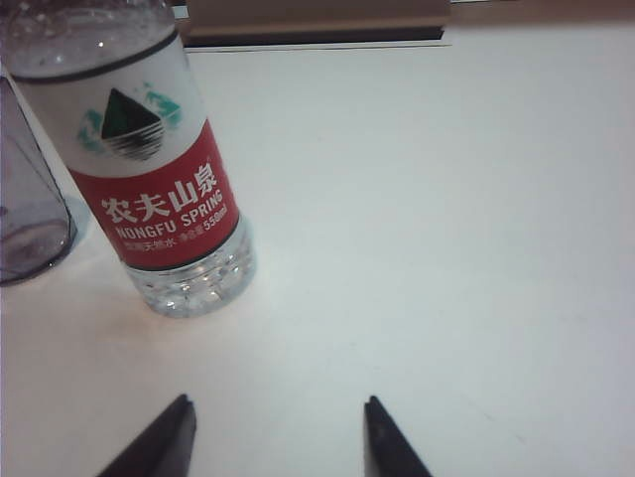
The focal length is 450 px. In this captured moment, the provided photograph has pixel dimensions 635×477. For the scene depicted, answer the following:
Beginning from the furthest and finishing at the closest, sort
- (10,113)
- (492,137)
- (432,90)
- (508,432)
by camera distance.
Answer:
(432,90), (492,137), (10,113), (508,432)

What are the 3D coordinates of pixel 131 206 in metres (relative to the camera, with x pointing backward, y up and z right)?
(-0.184, 0.013, -0.078)

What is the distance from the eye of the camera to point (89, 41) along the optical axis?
150mm

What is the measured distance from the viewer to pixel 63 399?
203mm

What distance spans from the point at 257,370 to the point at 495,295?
0.120 meters

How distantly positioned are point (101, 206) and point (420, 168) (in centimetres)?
20.8

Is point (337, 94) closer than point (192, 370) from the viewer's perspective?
No

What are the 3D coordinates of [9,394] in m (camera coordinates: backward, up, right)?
(-0.209, -0.073, -0.146)

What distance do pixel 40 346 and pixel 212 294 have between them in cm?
9.2

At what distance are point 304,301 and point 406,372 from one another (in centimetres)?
6.4

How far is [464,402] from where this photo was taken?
0.182m

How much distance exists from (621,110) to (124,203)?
36.0 cm

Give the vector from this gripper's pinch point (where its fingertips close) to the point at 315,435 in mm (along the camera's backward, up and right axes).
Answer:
(-83, -41, 6)

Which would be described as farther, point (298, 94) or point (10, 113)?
point (298, 94)

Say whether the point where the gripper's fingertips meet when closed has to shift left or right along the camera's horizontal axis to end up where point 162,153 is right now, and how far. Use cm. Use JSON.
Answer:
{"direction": "left", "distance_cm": 5.4}

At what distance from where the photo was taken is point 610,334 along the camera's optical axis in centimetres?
19.9

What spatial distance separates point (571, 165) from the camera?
0.298 meters

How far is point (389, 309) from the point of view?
0.223 m

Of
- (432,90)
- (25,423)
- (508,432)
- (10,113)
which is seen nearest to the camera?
(508,432)

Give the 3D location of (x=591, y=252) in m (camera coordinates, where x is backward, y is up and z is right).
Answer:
(-0.237, -0.008, 0.141)

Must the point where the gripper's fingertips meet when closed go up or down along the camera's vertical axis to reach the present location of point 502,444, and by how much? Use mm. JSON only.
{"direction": "down", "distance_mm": 40}

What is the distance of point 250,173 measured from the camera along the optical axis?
1.100 feet

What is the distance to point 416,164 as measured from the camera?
32.1 cm

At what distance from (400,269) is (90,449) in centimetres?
16.3

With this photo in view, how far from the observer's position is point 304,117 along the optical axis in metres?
0.397

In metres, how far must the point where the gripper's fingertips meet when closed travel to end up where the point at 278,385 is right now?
0.106
